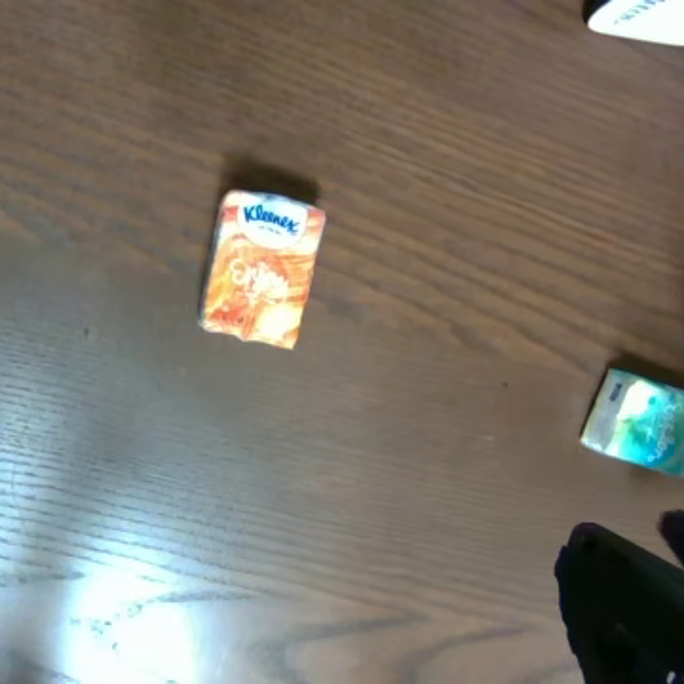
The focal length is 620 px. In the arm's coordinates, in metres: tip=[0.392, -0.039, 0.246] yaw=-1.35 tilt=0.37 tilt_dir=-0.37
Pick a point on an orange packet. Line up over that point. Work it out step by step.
Orange packet: at (268, 227)
Spot straight below the gripper: (155, 334)
Gap right in the image ≈ 0.054 m
Gap up in the image ≈ 0.059 m
Image right, in the arm's axes = (cos(yaw), sin(yaw)) = (cos(-1.35), sin(-1.35)) = (0.219, -0.976)
Image up, in the arm's axes = (-sin(yaw), cos(yaw)) = (0.976, 0.219)
Move = gap right × image right + gap up × image up = 0.054 × (0.219, -0.976) + 0.059 × (0.976, 0.219) = (0.069, -0.040) m
Goal = tip + move = (0.392, -0.039) + (0.069, -0.040) = (0.461, -0.079) m
Length of the move = √(0.069² + (-0.040)²) = 0.080 m
Already lined up (within 0.02 m)? 0.080 ≥ 0.02, so no
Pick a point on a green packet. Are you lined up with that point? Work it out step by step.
Green packet: at (652, 420)
Spot straight below the gripper: (155, 334)
Gap right in the image ≈ 0.303 m
Gap up in the image ≈ -0.055 m
Image right, in the arm's axes = (cos(yaw), sin(yaw)) = (cos(-1.35), sin(-1.35)) = (0.219, -0.976)
Image up, in the arm's axes = (-sin(yaw), cos(yaw)) = (0.976, 0.219)
Move = gap right × image right + gap up × image up = 0.303 × (0.219, -0.976) + (-0.055) × (0.976, 0.219) = (0.013, -0.308) m
Goal = tip + move = (0.392, -0.039) + (0.013, -0.308) = (0.405, -0.347) m
Length of the move = √(0.013² + (-0.308)²) = 0.308 m
Lined up (within 0.02 m)? 0.308 ≥ 0.02, so no
